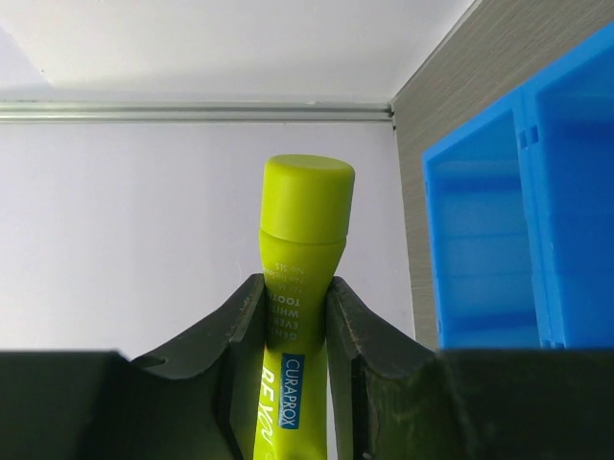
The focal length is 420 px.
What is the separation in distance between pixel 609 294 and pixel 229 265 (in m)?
0.61

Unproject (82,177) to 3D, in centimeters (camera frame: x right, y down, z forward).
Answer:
(-40.8, -9.5, 74.8)

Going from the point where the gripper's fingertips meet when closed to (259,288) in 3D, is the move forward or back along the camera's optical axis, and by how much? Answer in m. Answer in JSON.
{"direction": "back", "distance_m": 0.023}

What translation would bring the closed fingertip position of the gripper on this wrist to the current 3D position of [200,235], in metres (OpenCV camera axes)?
(-0.193, -0.010, 0.616)

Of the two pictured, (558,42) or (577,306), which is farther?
(558,42)

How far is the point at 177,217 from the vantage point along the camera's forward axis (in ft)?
2.50

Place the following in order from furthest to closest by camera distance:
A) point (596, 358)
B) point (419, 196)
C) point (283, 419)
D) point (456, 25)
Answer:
point (419, 196)
point (456, 25)
point (283, 419)
point (596, 358)

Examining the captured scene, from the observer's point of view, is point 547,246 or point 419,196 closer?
point 547,246

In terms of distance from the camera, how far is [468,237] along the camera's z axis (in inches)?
15.58

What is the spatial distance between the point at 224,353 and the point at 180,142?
762 millimetres

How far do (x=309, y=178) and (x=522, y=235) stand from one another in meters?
0.35

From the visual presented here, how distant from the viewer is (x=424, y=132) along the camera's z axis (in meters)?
0.65

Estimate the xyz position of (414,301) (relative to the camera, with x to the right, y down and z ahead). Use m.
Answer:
(0.186, 0.123, 0.714)

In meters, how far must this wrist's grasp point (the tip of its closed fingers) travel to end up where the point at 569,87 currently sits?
0.22

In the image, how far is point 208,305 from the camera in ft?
2.46

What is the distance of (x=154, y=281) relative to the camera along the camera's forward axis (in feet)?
2.44

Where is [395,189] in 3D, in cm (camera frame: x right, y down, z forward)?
(17.2, -7.9, 80.8)

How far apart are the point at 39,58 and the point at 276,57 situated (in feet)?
1.14

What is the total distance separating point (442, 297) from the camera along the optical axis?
0.39m

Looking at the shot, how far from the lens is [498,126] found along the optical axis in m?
0.32

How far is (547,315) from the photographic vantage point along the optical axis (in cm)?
25.3

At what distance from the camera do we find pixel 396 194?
2.639 feet

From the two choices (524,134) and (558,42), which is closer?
(524,134)

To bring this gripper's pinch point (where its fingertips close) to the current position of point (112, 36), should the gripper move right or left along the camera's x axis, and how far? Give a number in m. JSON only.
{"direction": "left", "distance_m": 0.261}

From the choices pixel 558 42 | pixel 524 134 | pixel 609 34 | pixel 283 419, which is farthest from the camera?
pixel 558 42

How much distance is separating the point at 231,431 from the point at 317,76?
698mm

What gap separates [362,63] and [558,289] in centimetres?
52.6
